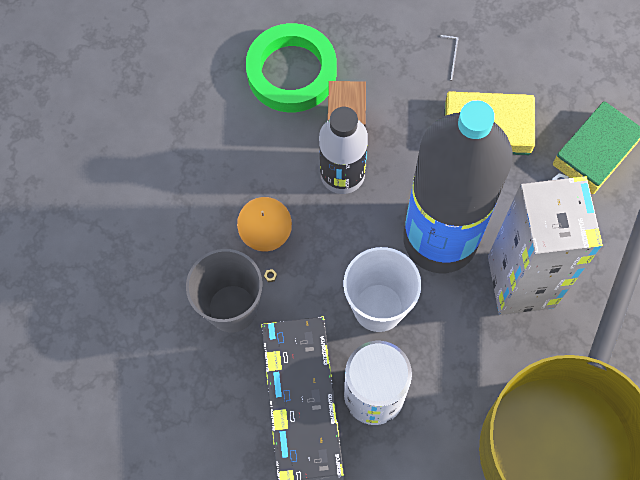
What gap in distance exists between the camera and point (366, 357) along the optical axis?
97.8 cm

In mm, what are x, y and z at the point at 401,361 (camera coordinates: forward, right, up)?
(976, 81, -121)

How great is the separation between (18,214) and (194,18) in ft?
1.090

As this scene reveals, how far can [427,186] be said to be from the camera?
3.085 ft

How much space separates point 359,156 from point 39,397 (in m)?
0.444

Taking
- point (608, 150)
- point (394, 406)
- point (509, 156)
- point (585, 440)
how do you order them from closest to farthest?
1. point (509, 156)
2. point (394, 406)
3. point (585, 440)
4. point (608, 150)

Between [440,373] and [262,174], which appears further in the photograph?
[262,174]

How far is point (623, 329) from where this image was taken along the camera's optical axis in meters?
1.109

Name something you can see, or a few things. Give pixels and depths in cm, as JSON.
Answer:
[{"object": "can", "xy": [376, 382], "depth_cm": 96.9}, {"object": "bottle", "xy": [456, 187], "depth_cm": 91.1}]

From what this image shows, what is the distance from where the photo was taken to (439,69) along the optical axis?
1.225 metres

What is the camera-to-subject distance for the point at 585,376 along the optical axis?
1053 millimetres

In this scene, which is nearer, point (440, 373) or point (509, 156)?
point (509, 156)

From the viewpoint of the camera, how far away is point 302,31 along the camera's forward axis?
1219mm

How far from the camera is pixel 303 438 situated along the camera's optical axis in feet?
3.248

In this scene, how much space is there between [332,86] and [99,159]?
0.972ft

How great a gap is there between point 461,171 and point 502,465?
0.350 meters

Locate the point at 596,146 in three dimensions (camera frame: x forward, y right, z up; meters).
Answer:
(1.153, 0.324, 0.110)

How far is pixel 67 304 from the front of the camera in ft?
3.701
